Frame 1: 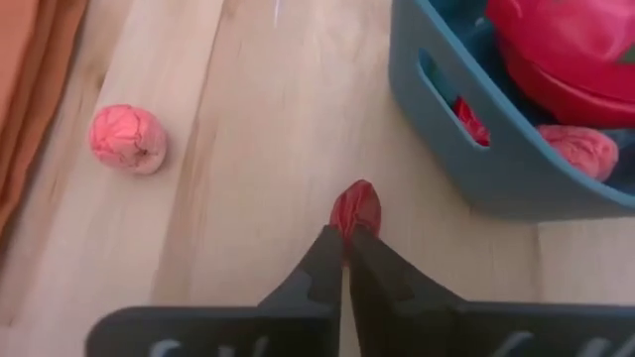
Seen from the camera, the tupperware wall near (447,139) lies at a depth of 10.0 centimeters.
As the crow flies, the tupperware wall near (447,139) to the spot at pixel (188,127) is 10.2 centimeters.
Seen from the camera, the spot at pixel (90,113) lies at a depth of 14.0 centimeters.
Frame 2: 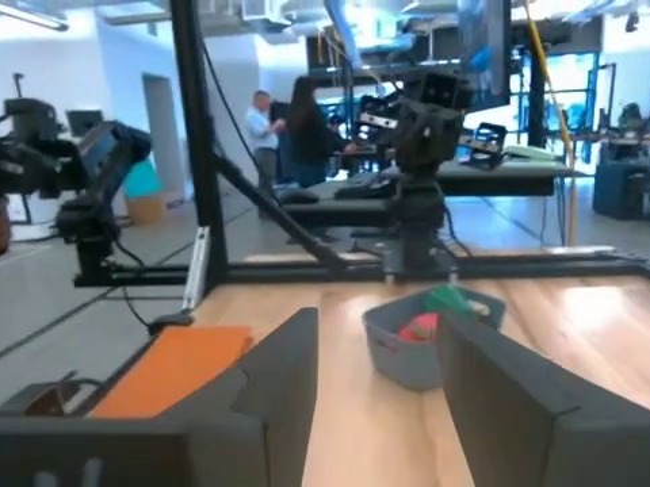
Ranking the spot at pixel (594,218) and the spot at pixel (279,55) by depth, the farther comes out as the spot at pixel (279,55).
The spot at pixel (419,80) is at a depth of 55.7 centimeters.
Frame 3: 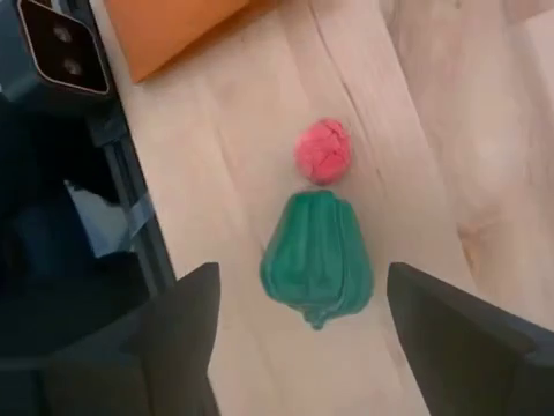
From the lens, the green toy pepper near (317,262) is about 15.1 centimeters away.
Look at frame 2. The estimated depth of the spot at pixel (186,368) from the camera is 48.9 centimeters.
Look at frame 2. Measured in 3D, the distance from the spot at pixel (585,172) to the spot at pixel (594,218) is 61.3 centimeters.
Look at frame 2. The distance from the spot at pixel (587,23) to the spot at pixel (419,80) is 526.5 centimeters.
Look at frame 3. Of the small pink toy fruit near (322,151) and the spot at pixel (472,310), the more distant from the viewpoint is the small pink toy fruit near (322,151).
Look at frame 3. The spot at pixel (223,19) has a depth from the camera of 17.8 centimeters.
